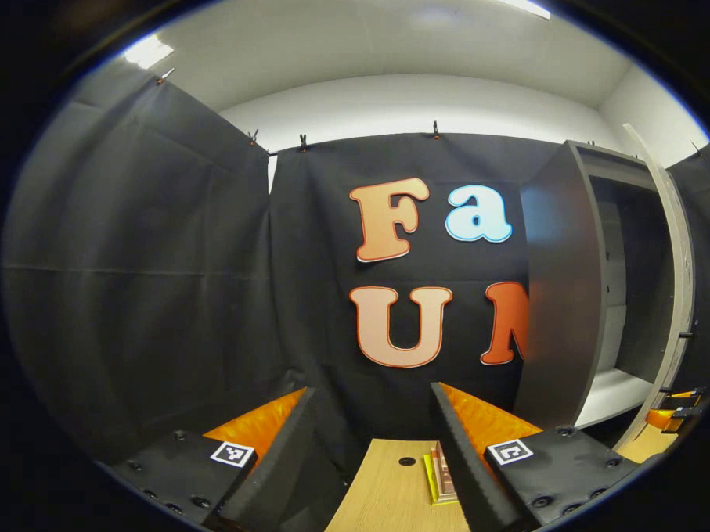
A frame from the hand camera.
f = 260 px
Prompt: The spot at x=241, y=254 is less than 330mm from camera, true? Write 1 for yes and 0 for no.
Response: 0

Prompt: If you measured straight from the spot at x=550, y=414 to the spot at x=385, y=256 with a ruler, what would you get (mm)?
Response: 745mm

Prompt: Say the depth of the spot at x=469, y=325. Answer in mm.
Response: 749mm

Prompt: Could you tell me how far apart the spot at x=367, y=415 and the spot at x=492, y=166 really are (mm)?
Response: 1243mm

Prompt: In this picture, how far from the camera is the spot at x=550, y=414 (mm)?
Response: 334mm

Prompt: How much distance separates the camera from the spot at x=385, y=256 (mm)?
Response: 858mm

